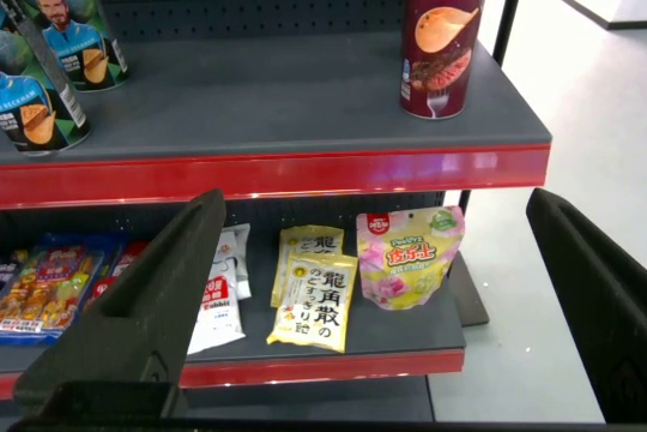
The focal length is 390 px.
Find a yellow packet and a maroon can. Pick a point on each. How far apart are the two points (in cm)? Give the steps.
Yellow packet: pixel (312, 316), depth ≈ 70.6 cm
Maroon can: pixel (442, 23), depth ≈ 32.7 cm
Offset in the image plane ≈ 36.9 cm
Depth offset = 70.6 − 32.7 = 37.9 cm
Distance = √(offset in the image plane² + depth offset²) = √(36.9² + 37.9²) = 52.9 cm
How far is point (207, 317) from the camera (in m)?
0.689
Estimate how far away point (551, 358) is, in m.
1.244
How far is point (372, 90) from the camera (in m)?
0.441
